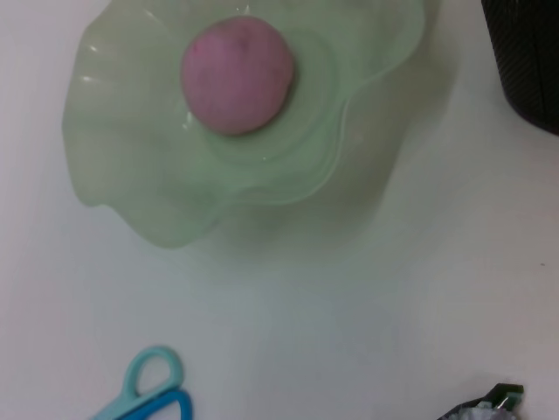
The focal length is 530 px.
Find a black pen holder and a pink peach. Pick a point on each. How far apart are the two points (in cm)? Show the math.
Black pen holder: pixel (533, 61), depth ≈ 19.3 cm
Pink peach: pixel (238, 73), depth ≈ 27.5 cm
Gap in the image plane ≈ 11.5 cm
Depth gap = 27.5 - 19.3 = 8.2 cm
Distance = sqrt(gap in the image plane^2 + depth gap^2) = sqrt(11.5^2 + 8.2^2) = 14.1 cm
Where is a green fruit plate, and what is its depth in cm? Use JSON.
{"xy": [132, 175], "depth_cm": 29.8}
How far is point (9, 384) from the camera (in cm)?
33.4
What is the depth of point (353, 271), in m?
0.253
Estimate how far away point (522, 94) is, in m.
0.221
